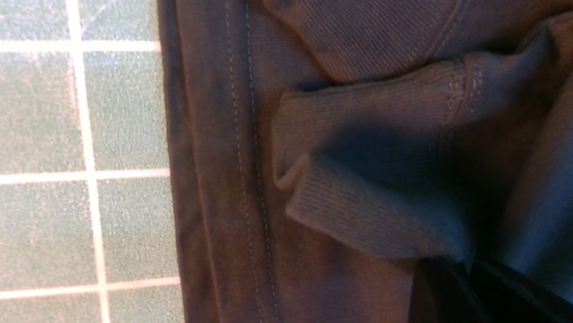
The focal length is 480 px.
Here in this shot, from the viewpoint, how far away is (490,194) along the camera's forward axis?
0.472 feet

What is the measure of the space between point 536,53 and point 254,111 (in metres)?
0.082

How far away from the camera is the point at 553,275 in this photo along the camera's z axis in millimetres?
134

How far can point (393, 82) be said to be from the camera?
0.453ft

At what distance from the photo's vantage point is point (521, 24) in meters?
0.143

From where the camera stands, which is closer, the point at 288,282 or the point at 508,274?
the point at 508,274

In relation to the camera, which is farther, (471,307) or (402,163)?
(402,163)

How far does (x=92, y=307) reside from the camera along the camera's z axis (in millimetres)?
157

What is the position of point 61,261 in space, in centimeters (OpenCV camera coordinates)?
(-7.1, 3.2, 15.0)

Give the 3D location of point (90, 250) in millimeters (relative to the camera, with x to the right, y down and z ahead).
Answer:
(-63, 29, 152)

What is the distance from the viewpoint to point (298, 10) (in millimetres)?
137

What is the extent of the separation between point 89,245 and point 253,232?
0.053 metres

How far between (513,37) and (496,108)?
0.022m

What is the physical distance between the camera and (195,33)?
0.140 m

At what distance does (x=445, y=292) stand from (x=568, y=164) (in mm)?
57

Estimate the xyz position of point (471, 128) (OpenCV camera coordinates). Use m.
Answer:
(0.053, -0.009, 0.142)

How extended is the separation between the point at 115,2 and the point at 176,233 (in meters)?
0.072

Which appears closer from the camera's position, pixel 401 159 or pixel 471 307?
pixel 471 307

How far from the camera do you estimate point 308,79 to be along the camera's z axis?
144 millimetres

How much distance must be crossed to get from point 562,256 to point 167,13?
5.09 inches

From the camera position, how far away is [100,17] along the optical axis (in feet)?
0.448
